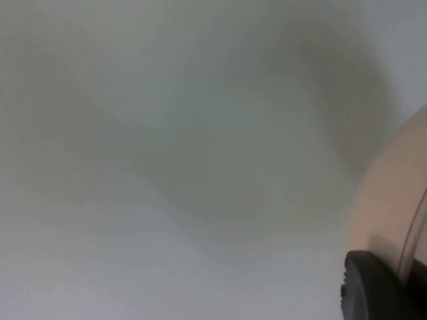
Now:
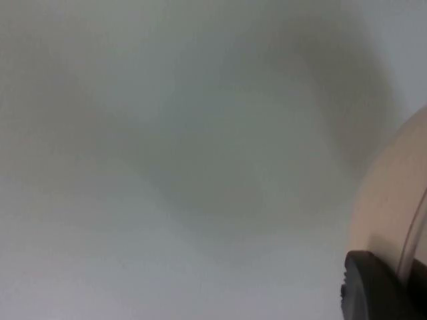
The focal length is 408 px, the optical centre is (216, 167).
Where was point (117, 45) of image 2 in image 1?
[124, 57]
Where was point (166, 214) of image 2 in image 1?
[172, 223]
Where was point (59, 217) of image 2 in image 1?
[67, 226]
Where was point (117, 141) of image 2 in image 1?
[123, 151]
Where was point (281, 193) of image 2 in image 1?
[286, 202]
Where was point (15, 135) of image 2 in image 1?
[23, 145]
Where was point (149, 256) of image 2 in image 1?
[155, 265]
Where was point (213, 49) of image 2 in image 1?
[218, 60]
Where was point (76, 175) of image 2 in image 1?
[83, 184]
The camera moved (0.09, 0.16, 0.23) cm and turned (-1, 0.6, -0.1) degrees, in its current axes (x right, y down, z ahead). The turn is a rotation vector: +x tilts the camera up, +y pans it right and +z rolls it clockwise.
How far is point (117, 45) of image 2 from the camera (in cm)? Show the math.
Same point in image 1: (124, 57)
Lens distortion: small
Corrected for the turn = (124, 57) rotated by (1, -0.6, 0.1) degrees = (119, 49)
Shift in y = 49 − 45 = 4 px, too small to triangulate
Depth ≈ 22.5 cm
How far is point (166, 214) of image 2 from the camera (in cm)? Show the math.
Same point in image 1: (172, 223)
Lens distortion: small
Corrected for the turn = (172, 223) rotated by (1, -0.6, 0.1) degrees = (168, 216)
Shift in x = 168 − 166 = 2 px, too small to triangulate
Depth ≈ 24.2 cm
